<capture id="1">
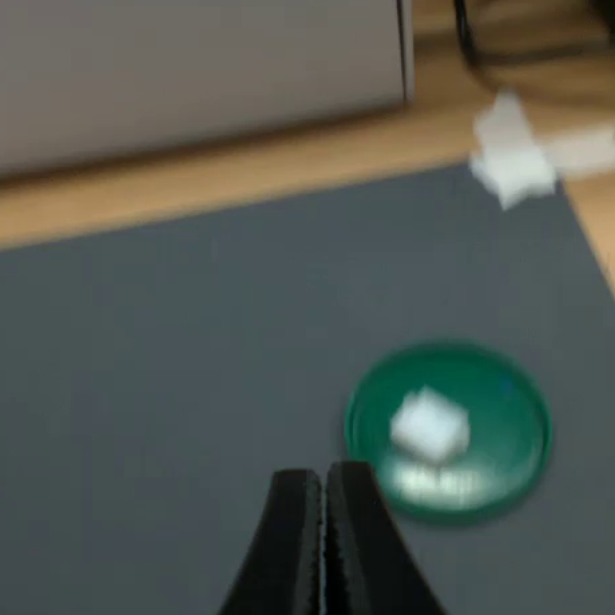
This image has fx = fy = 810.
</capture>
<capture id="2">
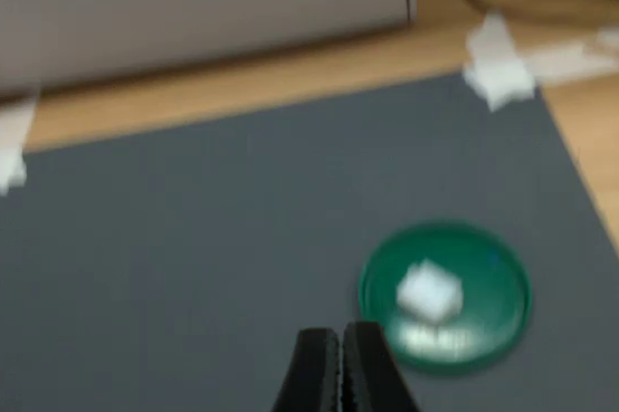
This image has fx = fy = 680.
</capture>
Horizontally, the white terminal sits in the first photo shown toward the right.
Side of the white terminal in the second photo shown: right.
